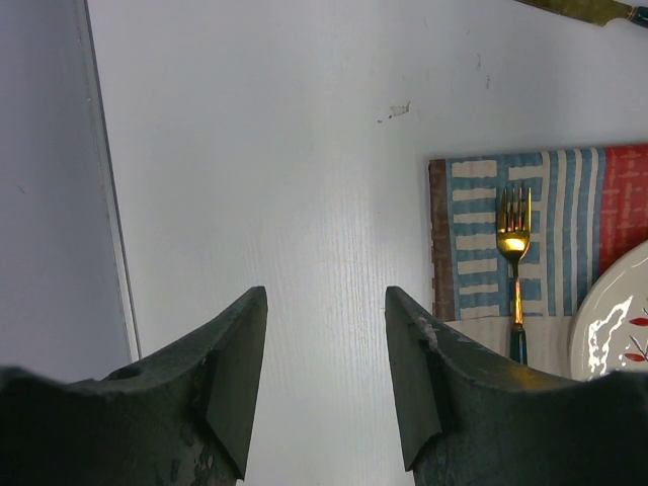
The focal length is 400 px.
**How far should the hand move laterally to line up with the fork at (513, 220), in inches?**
right: 5.6 inches

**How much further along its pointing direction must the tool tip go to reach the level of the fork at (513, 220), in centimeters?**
approximately 12.1 centimeters

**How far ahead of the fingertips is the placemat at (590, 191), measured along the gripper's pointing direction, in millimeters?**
approximately 127 millimeters

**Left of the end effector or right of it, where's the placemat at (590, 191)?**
right

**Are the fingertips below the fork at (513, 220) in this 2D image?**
yes

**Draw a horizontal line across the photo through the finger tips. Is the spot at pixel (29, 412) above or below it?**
below

